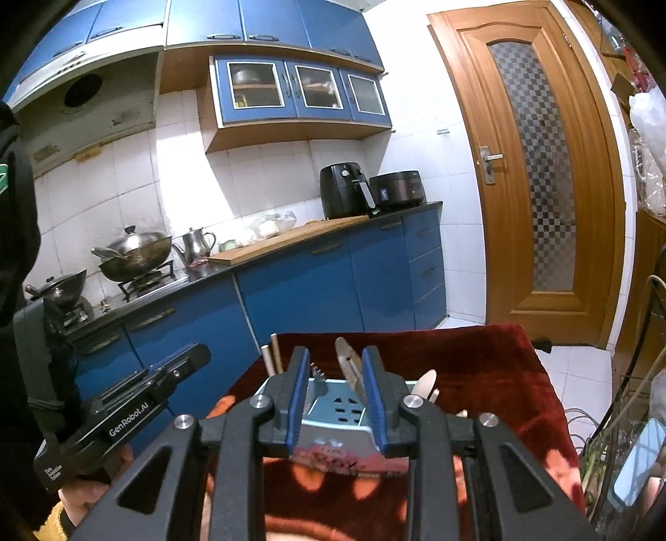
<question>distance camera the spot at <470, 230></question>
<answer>About 1.321 meters from the camera.</answer>
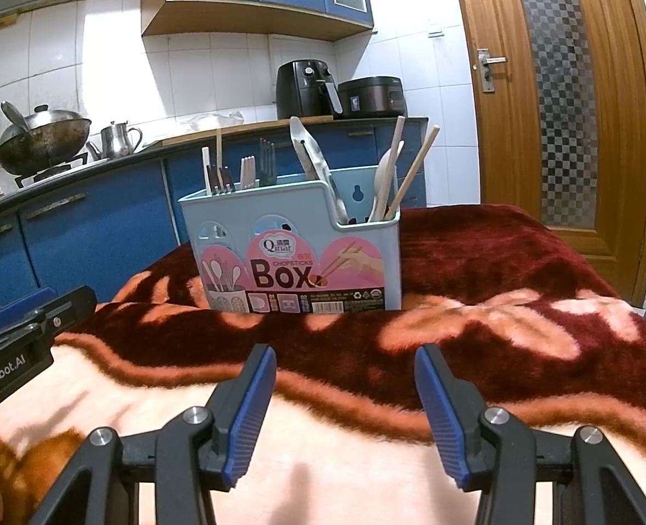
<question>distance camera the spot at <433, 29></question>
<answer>About 1.254 meters from the camera.</answer>
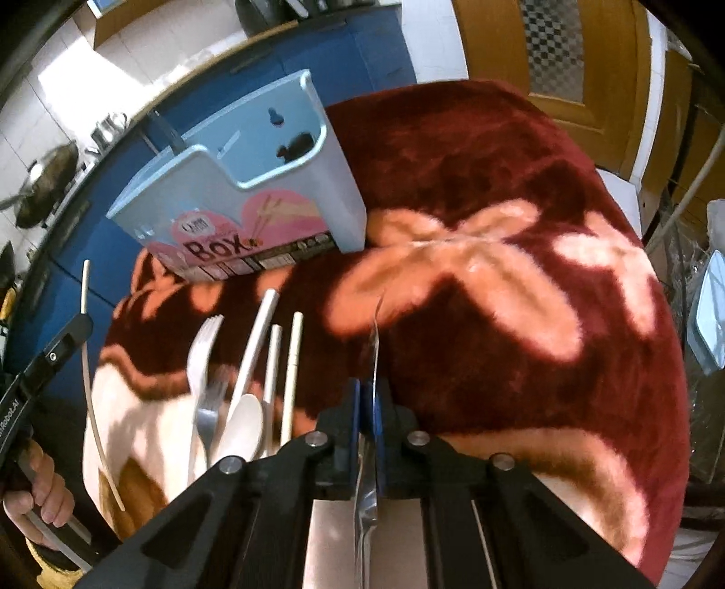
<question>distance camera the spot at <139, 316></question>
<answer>About 0.241 meters from the camera.</answer>
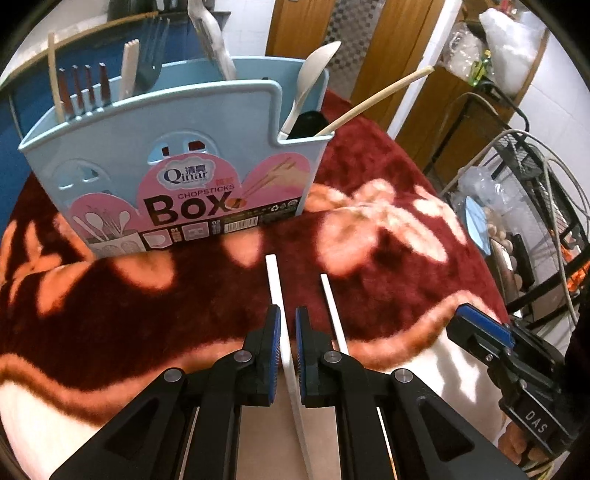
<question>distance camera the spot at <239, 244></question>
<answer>About 0.159 meters from the camera.</answer>
